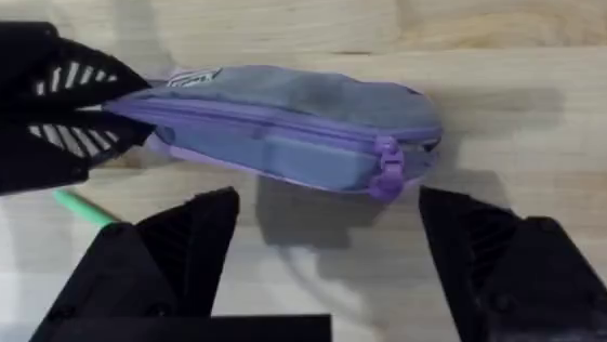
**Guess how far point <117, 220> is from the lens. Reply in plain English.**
The estimated depth of point <117, 220> from the camera is 34.3 centimetres.

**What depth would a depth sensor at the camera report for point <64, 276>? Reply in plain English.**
Measured from the camera, point <64, 276> is 35.4 centimetres away.

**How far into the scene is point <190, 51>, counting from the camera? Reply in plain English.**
Looking through the camera, point <190, 51> is about 32.4 centimetres away.

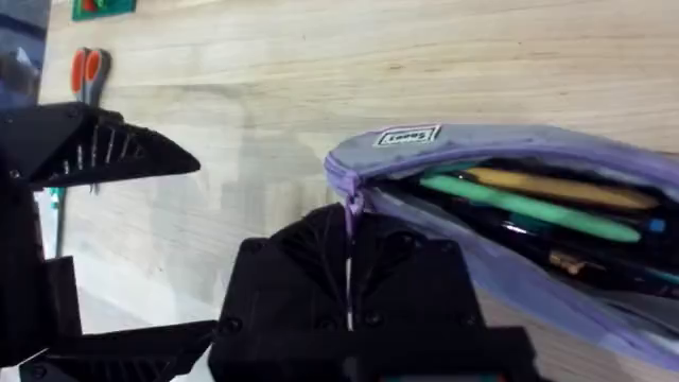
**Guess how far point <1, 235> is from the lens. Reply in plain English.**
The estimated depth of point <1, 235> from the camera is 20.8 centimetres.

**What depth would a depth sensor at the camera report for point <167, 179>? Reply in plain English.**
Measured from the camera, point <167, 179> is 44.5 centimetres away.

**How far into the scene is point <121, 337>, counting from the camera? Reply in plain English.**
Looking through the camera, point <121, 337> is about 22.5 centimetres away.

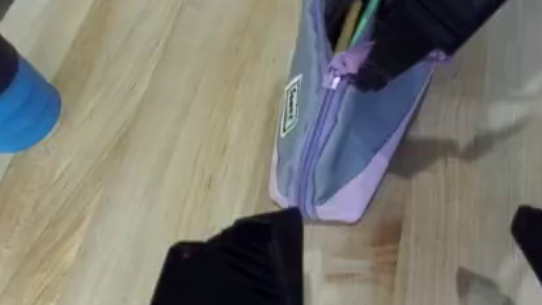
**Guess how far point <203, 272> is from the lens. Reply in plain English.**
The estimated depth of point <203, 272> from the camera is 12.8 centimetres.

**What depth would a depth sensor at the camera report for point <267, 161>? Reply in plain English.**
Measured from the camera, point <267, 161> is 36.5 centimetres away.

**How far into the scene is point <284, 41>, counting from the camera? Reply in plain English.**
Looking through the camera, point <284, 41> is about 42.0 centimetres away.

